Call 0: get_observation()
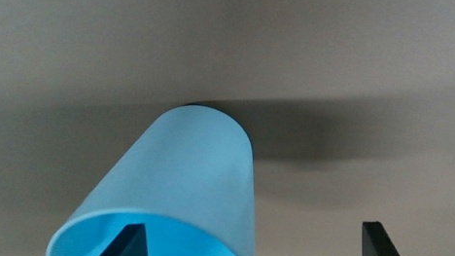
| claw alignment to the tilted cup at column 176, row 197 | 3 centimetres to the left / 3 centimetres up |
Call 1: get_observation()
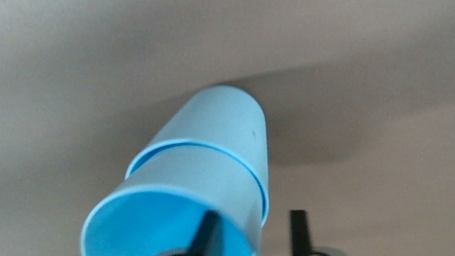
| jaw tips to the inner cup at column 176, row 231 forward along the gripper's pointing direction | 3 centimetres |
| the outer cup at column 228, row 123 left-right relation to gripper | left |
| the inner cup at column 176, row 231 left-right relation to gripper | left |
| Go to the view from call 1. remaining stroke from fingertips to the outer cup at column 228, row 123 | 4 centimetres |
